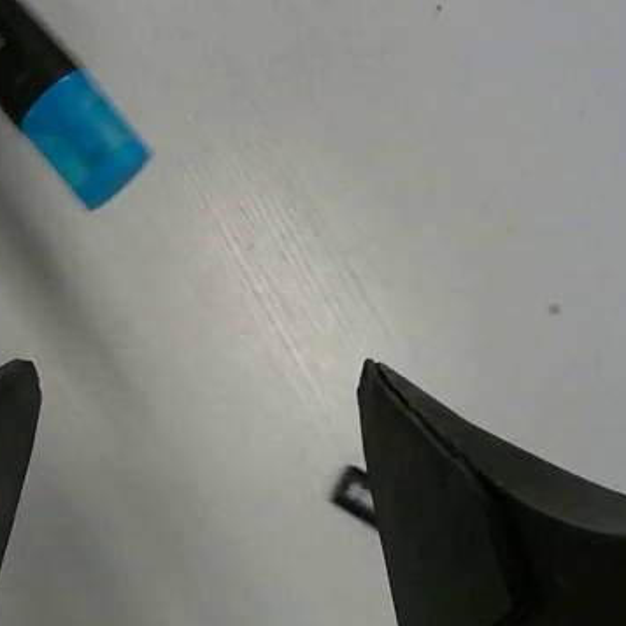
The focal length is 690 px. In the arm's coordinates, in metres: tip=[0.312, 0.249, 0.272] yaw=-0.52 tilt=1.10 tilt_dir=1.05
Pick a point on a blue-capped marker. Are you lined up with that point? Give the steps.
Blue-capped marker: at (56, 104)
Going straight down, the gripper lands at: (213, 423)
Offset right in the picture ≈ -0.041 m
Offset up in the picture ≈ 0.078 m
Picture right, in the arm's axes = (cos(yaw), sin(yaw)) = (cos(-0.52), sin(-0.52)) = (0.868, -0.497)
Picture up, in the arm's axes = (-sin(yaw), cos(yaw)) = (0.497, 0.868)
Move = offset right · picture right + offset up · picture up = -0.041 · (0.868, -0.497) + 0.078 · (0.497, 0.868) = (0.003, 0.088) m
New position = tip + move = (0.312, 0.249) + (0.003, 0.088) = (0.315, 0.337) m
Distance to move = √(0.003² + 0.088²) = 0.088 m
Lined up (within 0.02 m)? 0.088 ≥ 0.02, so no
